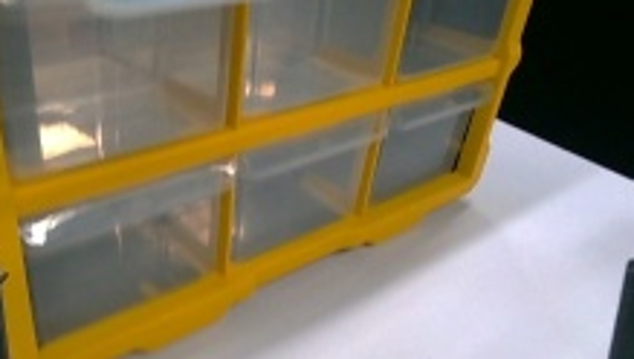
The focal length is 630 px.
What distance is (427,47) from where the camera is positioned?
1.381 ft

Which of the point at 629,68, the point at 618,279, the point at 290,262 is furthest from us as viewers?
the point at 629,68

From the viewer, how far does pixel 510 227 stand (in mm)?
513

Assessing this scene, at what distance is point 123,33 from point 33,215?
0.276 ft

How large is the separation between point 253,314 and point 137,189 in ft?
0.422

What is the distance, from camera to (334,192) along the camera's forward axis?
0.419 meters

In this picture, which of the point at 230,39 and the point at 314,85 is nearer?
the point at 230,39

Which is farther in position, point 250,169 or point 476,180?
point 476,180

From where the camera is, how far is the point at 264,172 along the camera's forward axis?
34.0 centimetres

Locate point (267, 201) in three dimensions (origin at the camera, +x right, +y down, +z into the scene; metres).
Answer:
(-0.030, 0.013, 0.374)

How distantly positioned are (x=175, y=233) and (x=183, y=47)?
0.323 ft

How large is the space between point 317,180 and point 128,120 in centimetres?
15.2

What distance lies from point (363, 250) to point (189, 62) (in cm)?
21.5

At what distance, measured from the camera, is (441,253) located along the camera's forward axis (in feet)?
1.532

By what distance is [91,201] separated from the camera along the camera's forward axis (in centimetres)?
27.0

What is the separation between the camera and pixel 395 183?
0.474m

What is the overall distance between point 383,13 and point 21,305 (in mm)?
250

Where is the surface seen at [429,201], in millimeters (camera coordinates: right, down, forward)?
(84, 18, 491)

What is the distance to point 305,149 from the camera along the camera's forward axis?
0.360 meters

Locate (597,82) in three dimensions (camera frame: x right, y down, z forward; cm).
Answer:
(42.0, -14.3, 103.2)

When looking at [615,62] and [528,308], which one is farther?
[615,62]

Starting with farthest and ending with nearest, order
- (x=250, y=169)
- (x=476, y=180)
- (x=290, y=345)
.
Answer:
1. (x=476, y=180)
2. (x=290, y=345)
3. (x=250, y=169)

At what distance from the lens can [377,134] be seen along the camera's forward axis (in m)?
0.403
